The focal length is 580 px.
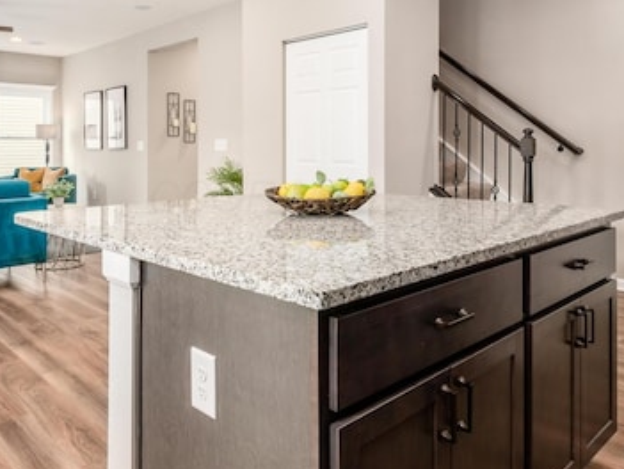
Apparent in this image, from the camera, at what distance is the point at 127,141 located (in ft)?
26.3

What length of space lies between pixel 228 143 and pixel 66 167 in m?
4.25

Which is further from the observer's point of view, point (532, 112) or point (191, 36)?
point (191, 36)

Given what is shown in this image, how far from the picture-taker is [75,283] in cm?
479

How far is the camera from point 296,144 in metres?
4.85

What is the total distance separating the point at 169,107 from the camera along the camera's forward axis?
7796mm

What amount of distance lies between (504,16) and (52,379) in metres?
4.53

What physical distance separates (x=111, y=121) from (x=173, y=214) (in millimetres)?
7201

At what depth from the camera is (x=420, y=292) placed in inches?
43.8

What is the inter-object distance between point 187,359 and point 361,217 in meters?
0.83

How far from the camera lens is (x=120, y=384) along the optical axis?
1399 millimetres

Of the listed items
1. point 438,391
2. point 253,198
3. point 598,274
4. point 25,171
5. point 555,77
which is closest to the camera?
point 438,391

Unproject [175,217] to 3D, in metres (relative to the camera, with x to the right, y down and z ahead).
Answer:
(-0.41, -0.05, 1.70)

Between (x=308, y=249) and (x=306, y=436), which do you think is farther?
(x=308, y=249)

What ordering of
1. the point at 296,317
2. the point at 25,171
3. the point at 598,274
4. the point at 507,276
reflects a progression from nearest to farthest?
the point at 296,317 → the point at 507,276 → the point at 598,274 → the point at 25,171

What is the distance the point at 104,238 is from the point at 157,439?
469 mm

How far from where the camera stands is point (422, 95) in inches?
175

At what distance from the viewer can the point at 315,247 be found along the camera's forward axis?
124cm

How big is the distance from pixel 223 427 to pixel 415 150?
141 inches

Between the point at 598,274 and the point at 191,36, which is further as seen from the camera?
the point at 191,36

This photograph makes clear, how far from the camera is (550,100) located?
4.91m

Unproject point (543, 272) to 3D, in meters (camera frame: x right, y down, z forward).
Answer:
(0.60, 0.09, 1.59)

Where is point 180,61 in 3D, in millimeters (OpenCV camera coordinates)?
(-1853, -2432, 7894)
